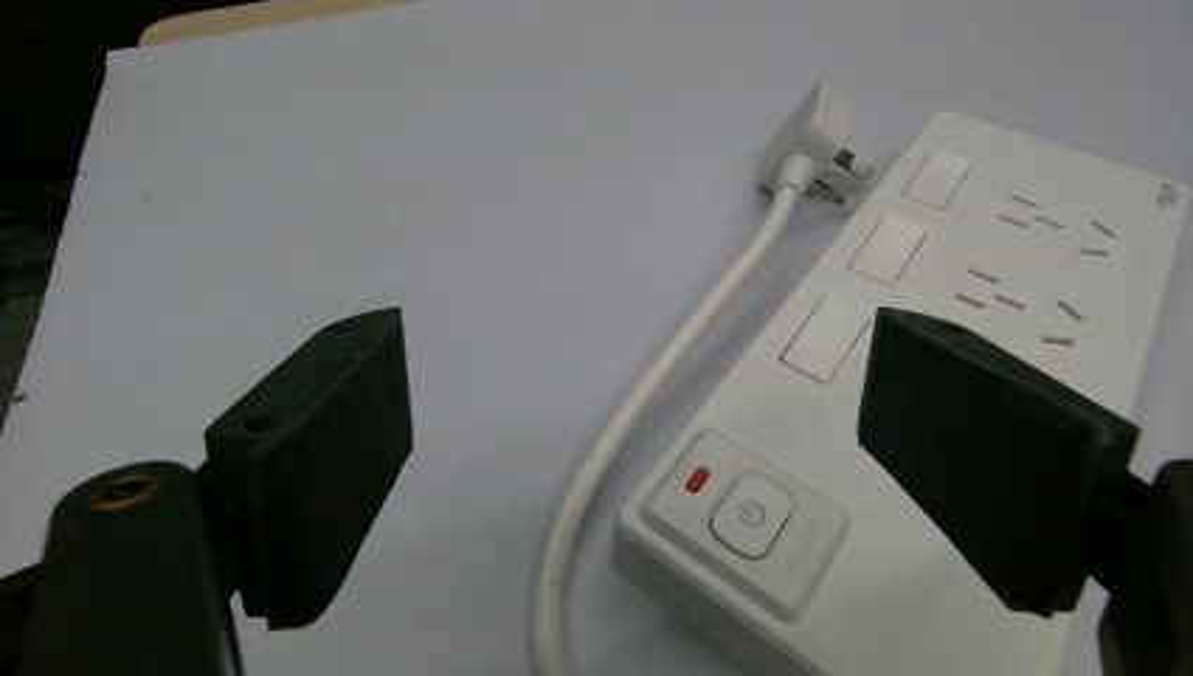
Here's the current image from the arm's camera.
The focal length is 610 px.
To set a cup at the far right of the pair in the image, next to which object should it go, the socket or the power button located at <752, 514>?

the socket

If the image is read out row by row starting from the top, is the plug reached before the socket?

yes

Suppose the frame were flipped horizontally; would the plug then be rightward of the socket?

yes

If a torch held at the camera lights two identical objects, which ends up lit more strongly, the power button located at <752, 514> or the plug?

the power button

